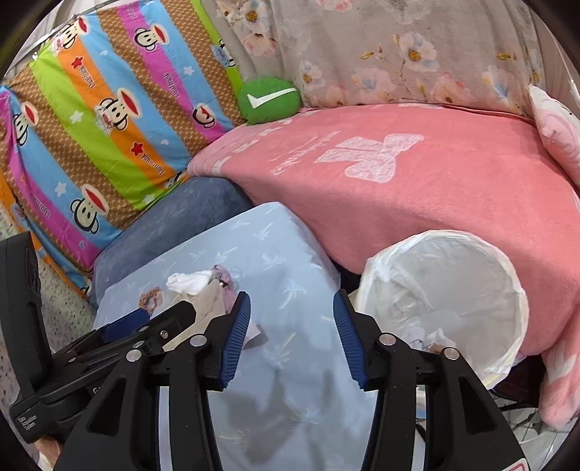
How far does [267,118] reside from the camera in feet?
3.61

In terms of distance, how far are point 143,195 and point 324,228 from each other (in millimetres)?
887

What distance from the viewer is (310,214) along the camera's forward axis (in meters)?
0.54

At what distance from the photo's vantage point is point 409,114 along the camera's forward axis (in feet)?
2.00

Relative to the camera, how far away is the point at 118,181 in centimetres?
76.0

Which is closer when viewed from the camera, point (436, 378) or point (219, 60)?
point (436, 378)

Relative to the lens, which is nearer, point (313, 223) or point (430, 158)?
point (430, 158)

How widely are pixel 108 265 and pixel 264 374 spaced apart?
788mm

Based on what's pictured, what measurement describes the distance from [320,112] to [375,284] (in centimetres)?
92.2

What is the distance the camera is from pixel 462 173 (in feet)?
1.08

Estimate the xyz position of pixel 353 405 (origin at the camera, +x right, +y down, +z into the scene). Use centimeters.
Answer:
(6.6, 17.3, 18.8)

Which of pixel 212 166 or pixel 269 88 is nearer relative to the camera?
pixel 212 166

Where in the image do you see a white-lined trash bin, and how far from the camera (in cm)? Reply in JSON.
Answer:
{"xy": [446, 289], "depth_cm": 34.1}

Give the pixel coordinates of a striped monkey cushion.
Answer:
(109, 127)

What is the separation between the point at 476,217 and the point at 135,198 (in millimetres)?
1196

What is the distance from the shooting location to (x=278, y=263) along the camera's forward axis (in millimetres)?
386

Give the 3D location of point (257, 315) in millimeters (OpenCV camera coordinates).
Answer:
(-50, 106, 320)

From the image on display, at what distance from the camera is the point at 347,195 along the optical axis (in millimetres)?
421

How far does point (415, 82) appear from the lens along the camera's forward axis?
0.62m
